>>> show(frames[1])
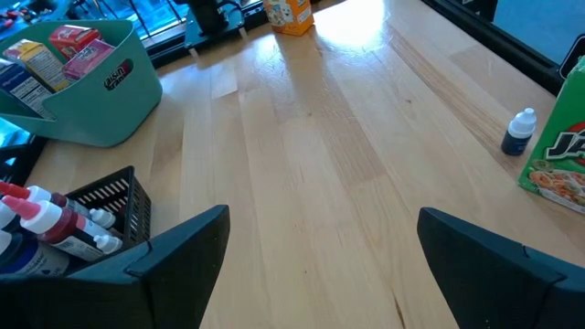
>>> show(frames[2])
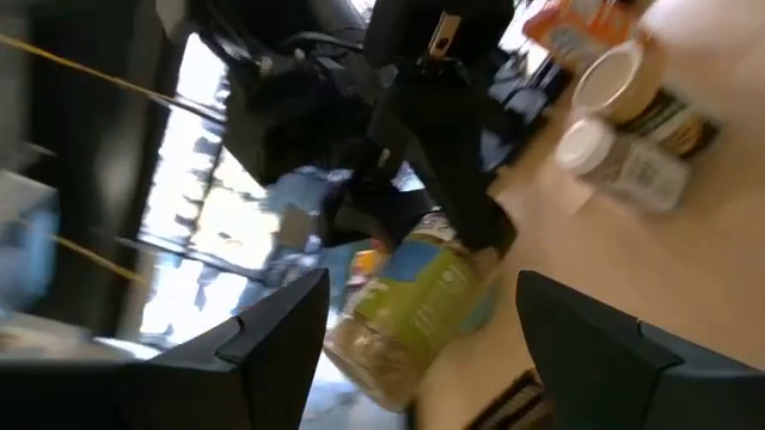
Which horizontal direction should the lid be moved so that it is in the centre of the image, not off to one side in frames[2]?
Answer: left
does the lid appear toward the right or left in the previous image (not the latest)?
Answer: left
